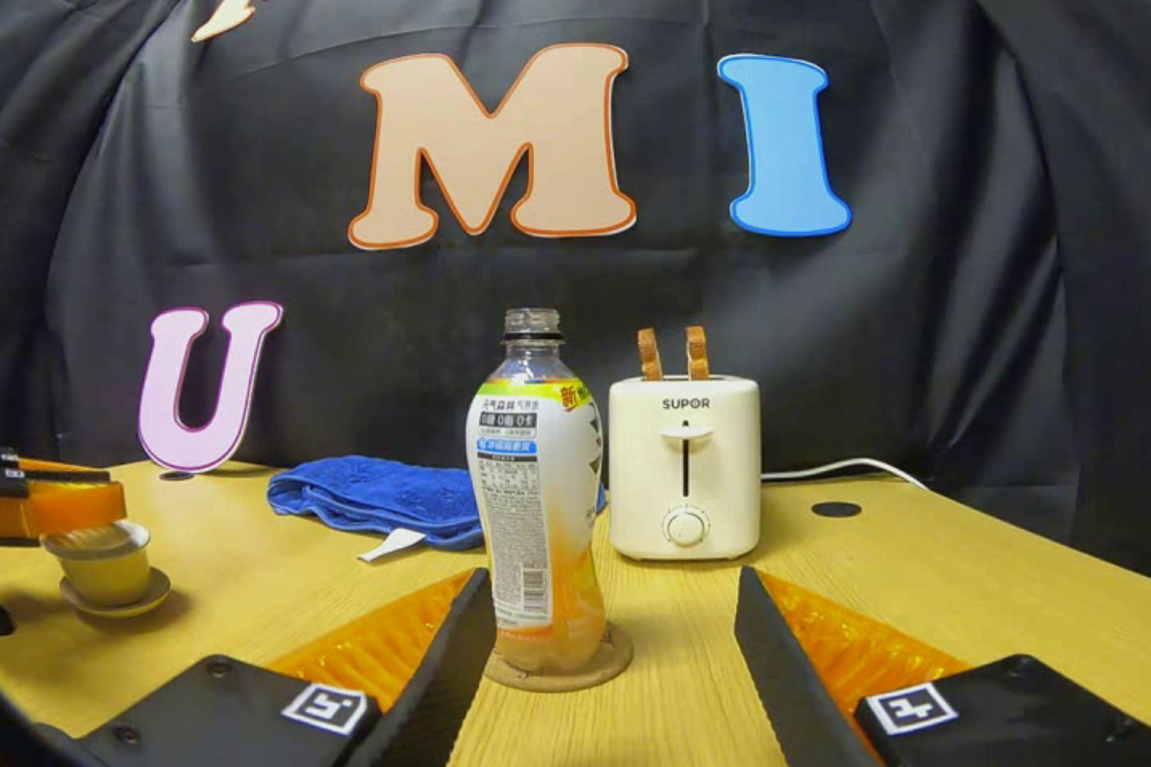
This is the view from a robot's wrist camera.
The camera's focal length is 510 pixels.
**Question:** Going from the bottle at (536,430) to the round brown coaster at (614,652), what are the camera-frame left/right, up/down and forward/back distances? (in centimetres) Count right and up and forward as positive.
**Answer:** 3.1, -15.5, 4.0

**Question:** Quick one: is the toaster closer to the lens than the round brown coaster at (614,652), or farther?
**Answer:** farther

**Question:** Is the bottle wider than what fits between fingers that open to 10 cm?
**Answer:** No.

